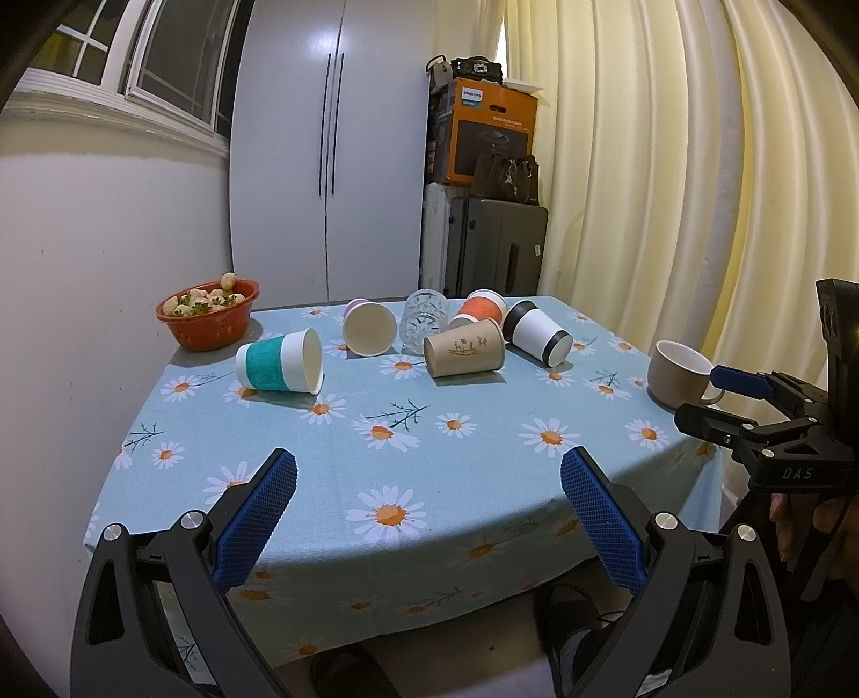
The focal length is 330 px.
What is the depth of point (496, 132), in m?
1.278
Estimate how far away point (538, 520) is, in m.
0.257
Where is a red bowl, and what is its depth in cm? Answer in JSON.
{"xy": [213, 331], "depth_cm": 41.0}
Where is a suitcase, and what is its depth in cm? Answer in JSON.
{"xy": [496, 241], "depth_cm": 131.3}
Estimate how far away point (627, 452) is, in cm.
30.3
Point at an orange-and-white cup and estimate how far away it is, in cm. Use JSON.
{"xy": [484, 304], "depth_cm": 49.8}
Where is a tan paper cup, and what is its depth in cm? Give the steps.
Location: (472, 347)
Edge pixels: (424, 353), (504, 343)
Apparent span = √((504 − 424)² + (353 − 343)²) = 81 px
Physical span ≈ 9.9 cm
Depth = focal length × physical span / apparent span = 330 × 9.9 / 81 = 40.3 cm
